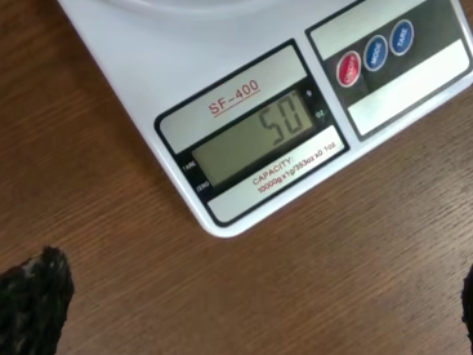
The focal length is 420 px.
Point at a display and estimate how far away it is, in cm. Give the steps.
Pixel: (279, 124)
Edges: (203, 170), (305, 108)
Span in the image = sqrt((305 - 203)^2 + (170 - 108)^2) = 119 px
Physical span: about 5.1 cm
Distance = focal length * physical span / span in the image = 420 * 5.1 / 119 = 18.0 cm
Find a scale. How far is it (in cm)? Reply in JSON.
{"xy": [276, 67], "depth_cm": 17.6}
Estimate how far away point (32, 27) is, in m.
0.178
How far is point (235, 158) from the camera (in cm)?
17.7
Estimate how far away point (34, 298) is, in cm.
8.0
